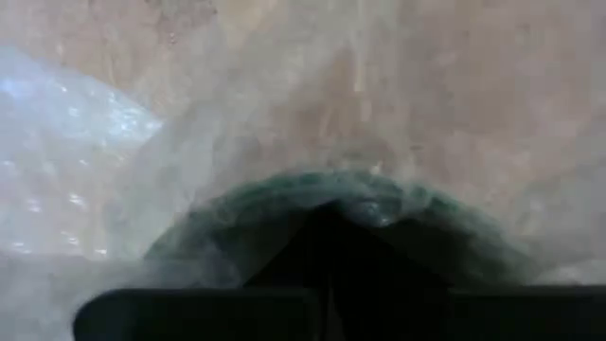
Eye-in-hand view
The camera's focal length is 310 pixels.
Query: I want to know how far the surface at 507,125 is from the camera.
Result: I'd say 4.7 in.
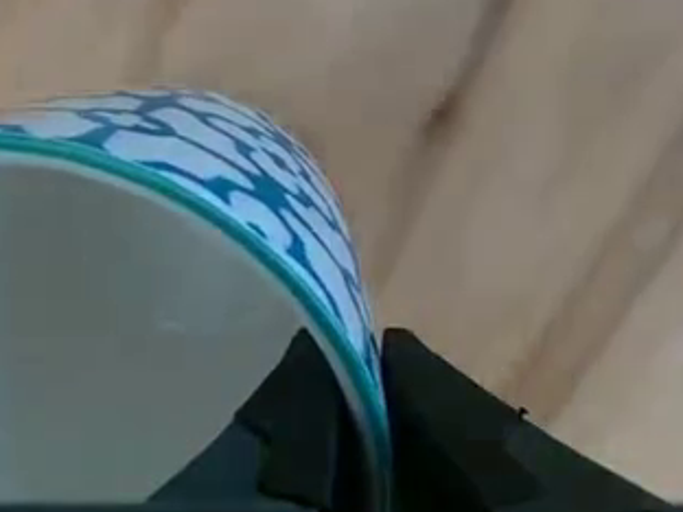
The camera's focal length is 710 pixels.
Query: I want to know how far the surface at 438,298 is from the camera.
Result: I'd say 7.6 in.
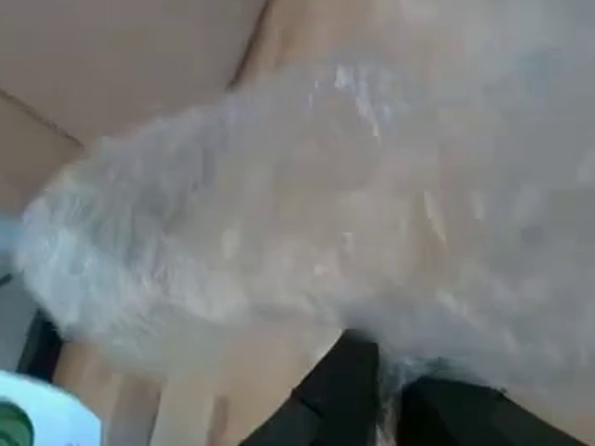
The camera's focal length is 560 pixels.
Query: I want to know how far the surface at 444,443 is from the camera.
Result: I'd say 2.6 in.
